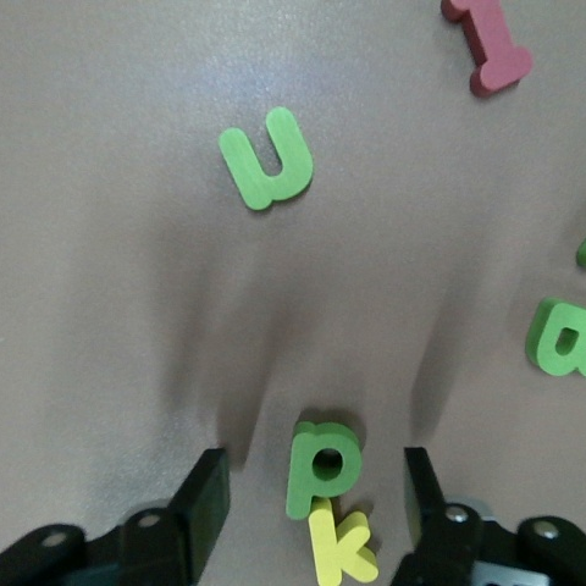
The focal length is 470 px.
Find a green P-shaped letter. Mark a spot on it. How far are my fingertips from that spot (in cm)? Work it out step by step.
Where the fingertips would meet: pixel (315, 467), depth ≈ 16.4 cm
Green P-shaped letter: pixel (326, 460), depth ≈ 16.5 cm
Ahead = object depth − fingertip depth = 16.5 − 16.4 = 0.1 cm
Right of the fingertips ≈ 0.4 cm
Down from the fingertips ≈ -0.2 cm
Distance = √(ahead² + right² + down²) = √(0.1² + 0.4² + (-0.2)²) = 0.5 cm
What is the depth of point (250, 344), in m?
0.15
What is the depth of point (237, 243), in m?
0.15
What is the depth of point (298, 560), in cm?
17.3
